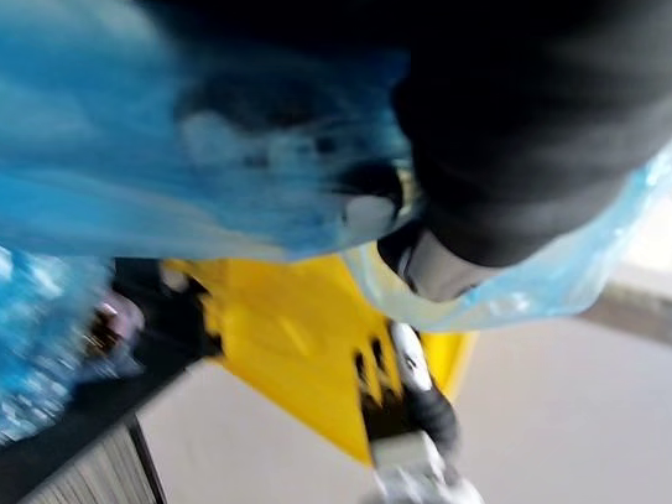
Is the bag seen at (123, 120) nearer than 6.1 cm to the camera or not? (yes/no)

No.

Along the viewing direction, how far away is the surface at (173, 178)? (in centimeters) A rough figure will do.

Roughly 12 cm.

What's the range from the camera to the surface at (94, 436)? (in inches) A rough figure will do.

Roughly 14 in.

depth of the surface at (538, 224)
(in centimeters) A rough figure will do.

Roughly 7 cm.

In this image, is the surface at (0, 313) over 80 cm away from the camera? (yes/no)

No.

